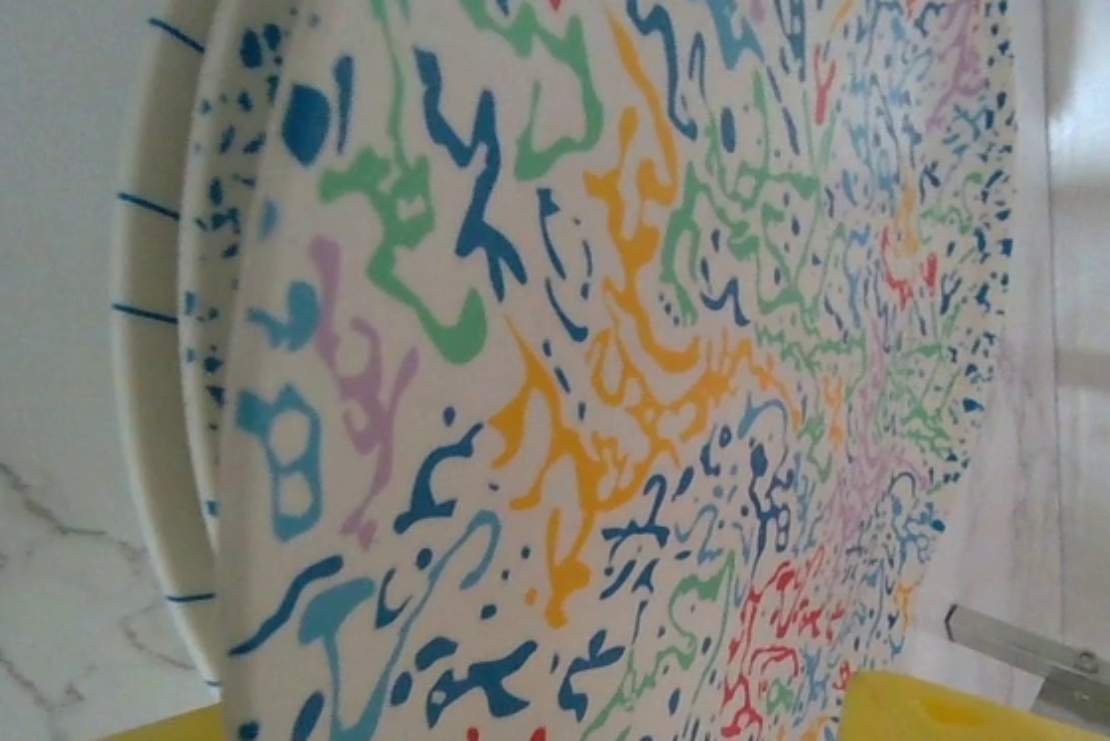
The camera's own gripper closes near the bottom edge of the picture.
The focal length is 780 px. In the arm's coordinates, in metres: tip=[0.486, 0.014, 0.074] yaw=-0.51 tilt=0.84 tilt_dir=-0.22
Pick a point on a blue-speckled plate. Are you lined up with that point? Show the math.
Blue-speckled plate: pixel (239, 84)
Where the gripper would land, going straight down: (370, 564)
Gap right in the picture ≈ -0.020 m
Gap up in the picture ≈ 0.071 m
Picture right, in the arm's axes = (cos(yaw), sin(yaw)) = (cos(-0.51), sin(-0.51)) = (0.873, -0.488)
Picture up, in the arm's axes = (-sin(yaw), cos(yaw)) = (0.488, 0.873)
Move = gap right · picture right + gap up · picture up = -0.020 · (0.873, -0.488) + 0.071 · (0.488, 0.873) = (0.017, 0.072) m
New position = tip + move = (0.486, 0.014) + (0.017, 0.072) = (0.503, 0.086) m
Length of the move = √(0.017² + 0.072²) = 0.074 m
Lined up (within 0.02 m)? 0.074 ≥ 0.02, so no
